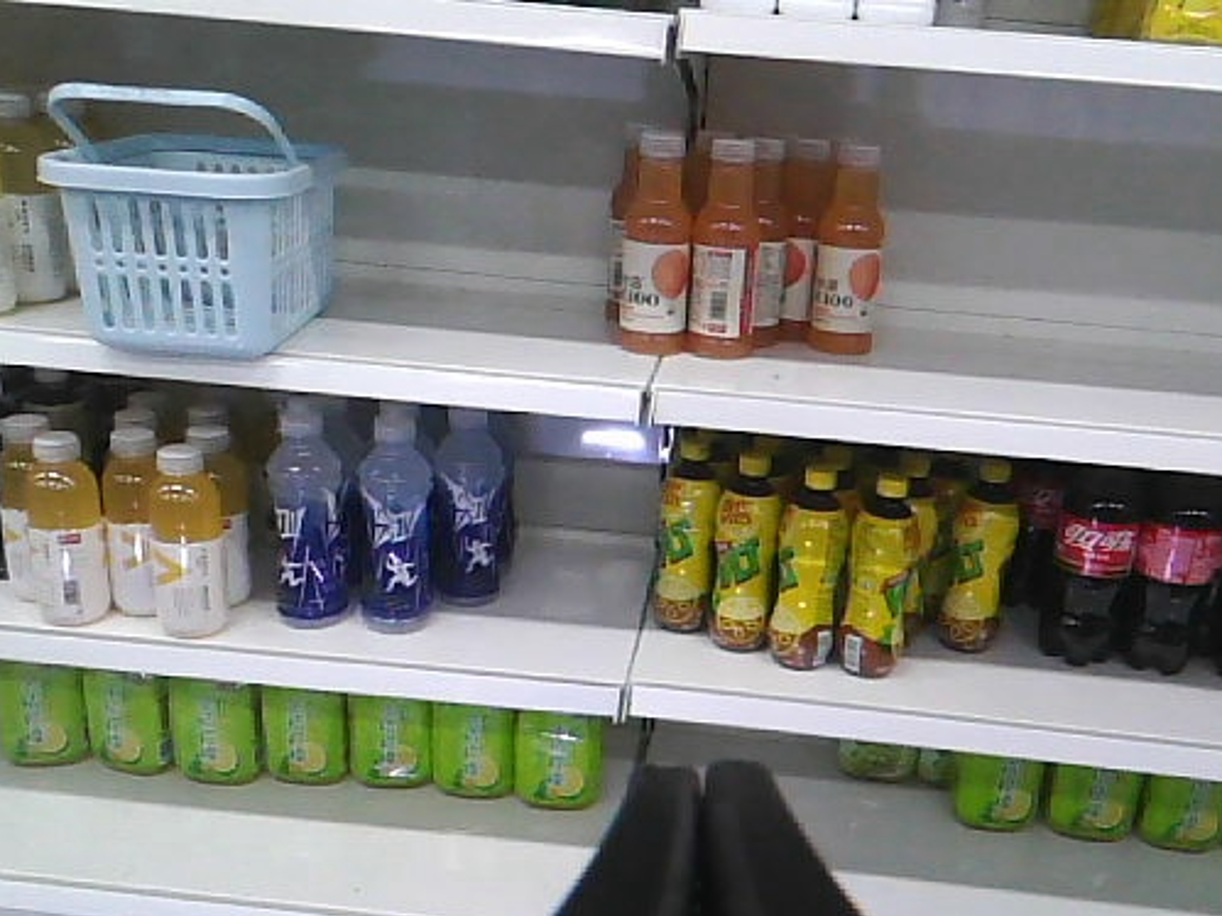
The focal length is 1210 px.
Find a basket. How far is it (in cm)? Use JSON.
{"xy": [197, 231], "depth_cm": 98.0}
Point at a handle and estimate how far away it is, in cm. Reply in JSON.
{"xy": [72, 91], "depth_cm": 94.5}
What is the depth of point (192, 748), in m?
1.382
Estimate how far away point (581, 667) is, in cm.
120.2
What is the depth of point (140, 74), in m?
1.320
